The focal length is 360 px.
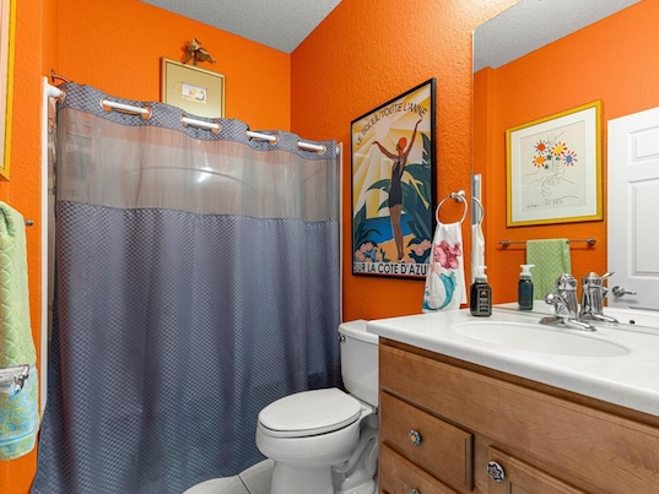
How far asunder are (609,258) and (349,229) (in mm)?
1255

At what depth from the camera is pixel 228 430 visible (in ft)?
5.65

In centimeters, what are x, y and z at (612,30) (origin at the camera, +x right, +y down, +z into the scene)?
(81, -62, 104)

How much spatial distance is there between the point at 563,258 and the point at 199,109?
2.10m

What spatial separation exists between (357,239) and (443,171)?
64cm

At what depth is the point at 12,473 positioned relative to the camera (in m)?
1.21

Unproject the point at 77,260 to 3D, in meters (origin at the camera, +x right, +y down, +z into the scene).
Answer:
(-0.98, 0.05, 1.42)

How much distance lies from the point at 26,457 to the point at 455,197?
183cm

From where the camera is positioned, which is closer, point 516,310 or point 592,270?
point 592,270

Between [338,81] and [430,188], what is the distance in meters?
1.02

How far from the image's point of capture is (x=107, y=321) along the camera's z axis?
1484 millimetres

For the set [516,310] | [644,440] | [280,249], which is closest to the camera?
[644,440]

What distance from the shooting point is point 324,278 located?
2.03 meters

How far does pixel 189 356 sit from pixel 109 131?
1024mm

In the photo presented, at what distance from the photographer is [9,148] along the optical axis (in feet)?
3.45

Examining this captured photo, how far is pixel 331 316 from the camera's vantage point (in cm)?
202

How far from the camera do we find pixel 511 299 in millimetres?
1295

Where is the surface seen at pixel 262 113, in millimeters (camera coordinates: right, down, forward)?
(-470, -931, 2539)

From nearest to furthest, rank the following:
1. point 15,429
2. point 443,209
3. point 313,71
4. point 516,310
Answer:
point 15,429 < point 516,310 < point 443,209 < point 313,71

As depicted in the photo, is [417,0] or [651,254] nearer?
[651,254]

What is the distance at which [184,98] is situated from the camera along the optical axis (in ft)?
7.24

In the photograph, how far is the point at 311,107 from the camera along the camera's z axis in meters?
2.41

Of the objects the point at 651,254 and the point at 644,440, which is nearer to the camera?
the point at 644,440
